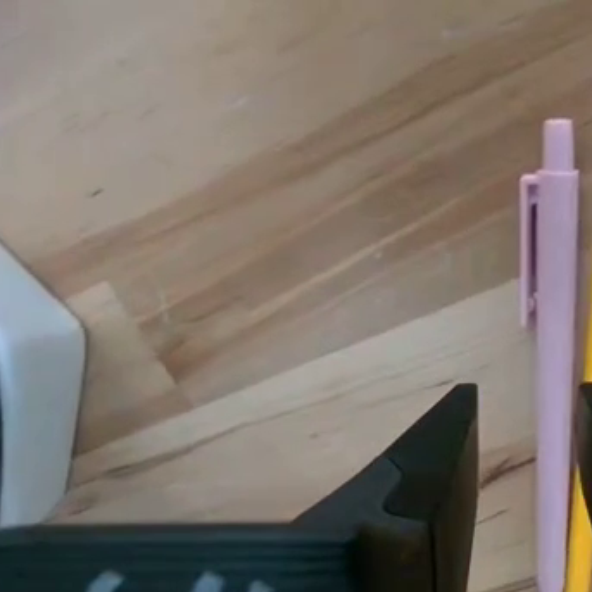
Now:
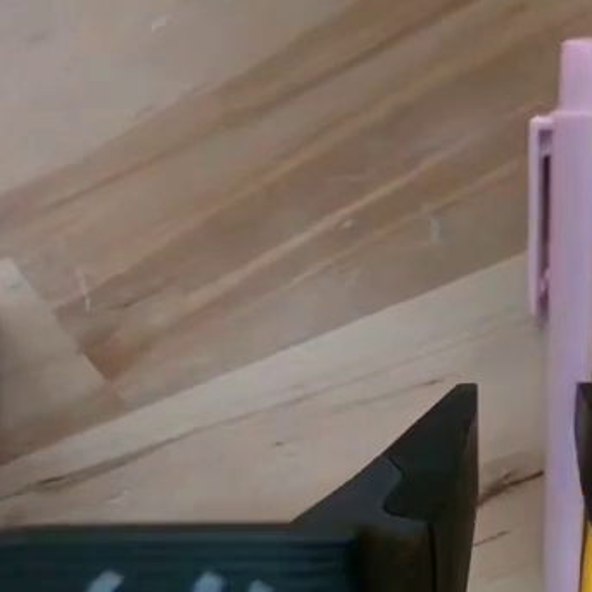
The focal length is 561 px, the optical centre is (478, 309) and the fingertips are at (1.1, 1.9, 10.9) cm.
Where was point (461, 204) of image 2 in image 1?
[467, 240]
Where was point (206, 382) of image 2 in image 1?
[259, 382]
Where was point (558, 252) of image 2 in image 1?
[543, 279]
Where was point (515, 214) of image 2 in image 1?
[509, 249]
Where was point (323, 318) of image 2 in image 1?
[356, 330]
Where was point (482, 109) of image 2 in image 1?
[483, 168]
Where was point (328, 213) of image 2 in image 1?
[363, 247]
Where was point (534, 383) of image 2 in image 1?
[526, 383]
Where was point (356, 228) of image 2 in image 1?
[384, 259]
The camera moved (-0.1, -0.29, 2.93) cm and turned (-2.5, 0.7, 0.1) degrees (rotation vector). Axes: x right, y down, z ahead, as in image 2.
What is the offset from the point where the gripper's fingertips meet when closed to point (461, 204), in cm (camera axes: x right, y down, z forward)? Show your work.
In image 1: (467, 240)
Lens distortion: small
Corrected for the turn = (467, 240) rotated by (2.5, -0.7, -0.1) degrees = (460, 215)
Disparity in y = 215 − 204 = 11 px
Pixels from centre = 215 − 309 = -94 px
Depth = (focal length × move down − pixels from centre × move ahead) / disparity = (561 × (-0.29) − (-94) × 2.93) / 11 = (-162.69 − (-275.42)) / 11 = 112.73 / 11 = 10.2 cm
Right of the camera = (x − centre x) × depth / focal length = (461 − 478) × 10.2 / 561 = -0.3 cm
Down from the camera = (y − centre y) × depth / focal length = (204 − 309) × 10.2 / 561 = -1.9 cm
From the fingertips = (right, down, depth) − fingertips = (-0.3, -1.9, 10.2) − (1.1, 1.9, 10.9) = (-1.4, -3.8, -0.7) cm
Is that point where the fingertips would close? no
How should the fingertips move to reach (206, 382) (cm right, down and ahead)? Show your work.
In image 1: (259, 382)
Lens distortion: small
Corrected for the turn = (259, 382) rotated by (2.5, -0.7, -0.1) degrees = (252, 358)
Disparity in x = 252 − 206 = 46 px
Pixels from centre = 252 − 478 = -226 px
Depth = (focal length × move right − pixels from centre × move ahead) / disparity = (561 × (-0.1) − (-226) × 2.93) / 46 = (-56.1 − (-662.18)) / 46 = 606.08 / 46 = 13.2 cm
Right of the camera = (x − centre x) × depth / focal length = (206 − 478) × 13.2 / 561 = -6.4 cm
Down from the camera = (y − centre y) × depth / focal length = (382 − 309) × 13.2 / 561 = 1.7 cm
From the fingertips = (right, down, depth) − fingertips = (-6.4, 1.7, 13.2) − (1.1, 1.9, 10.9) = (-7.5, -0.2, 2.3) cm
Is that point where the fingertips would close? no
